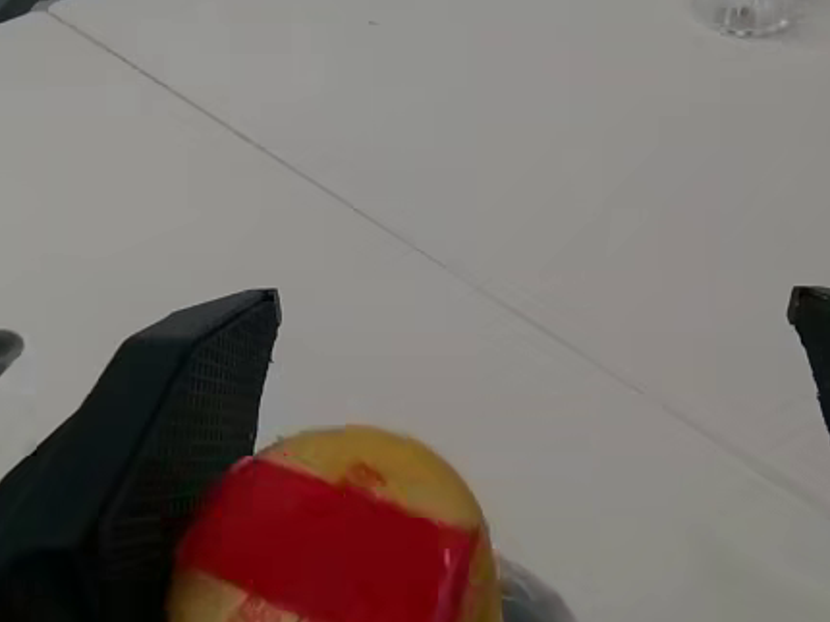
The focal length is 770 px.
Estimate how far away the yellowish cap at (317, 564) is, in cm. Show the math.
Real size ≈ 2.9 cm
Edges: (174, 564), (497, 564)
Size in pixels = 497 - 174 = 323 px
Depth = focal length · real size / size in pixels = 770 · 2.9 / 323 = 6.9 cm
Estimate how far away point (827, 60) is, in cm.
45.6
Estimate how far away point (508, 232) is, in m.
0.356
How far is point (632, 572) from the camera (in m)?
0.232
